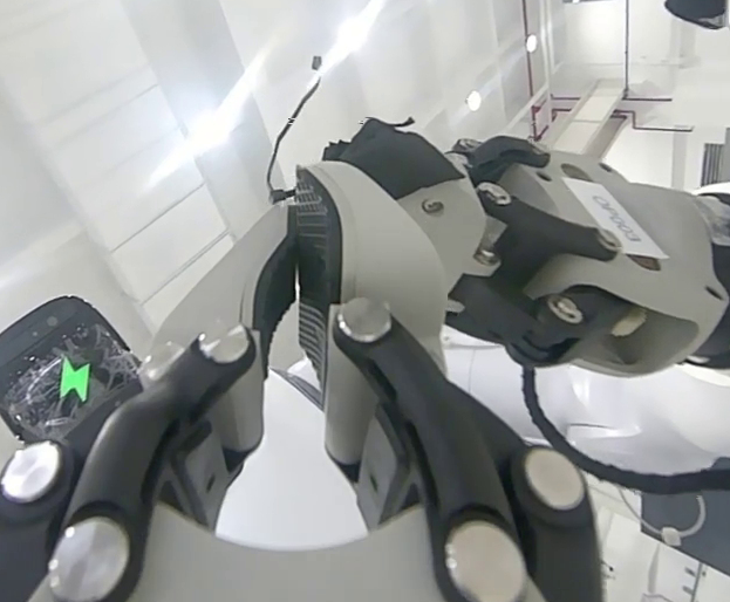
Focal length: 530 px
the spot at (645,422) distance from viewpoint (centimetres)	39
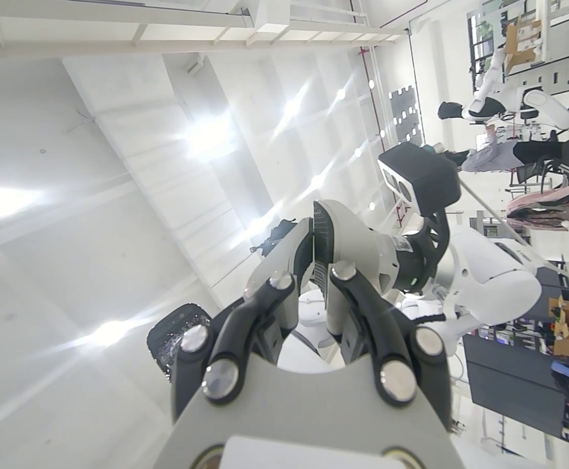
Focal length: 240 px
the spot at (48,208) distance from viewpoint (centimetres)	242
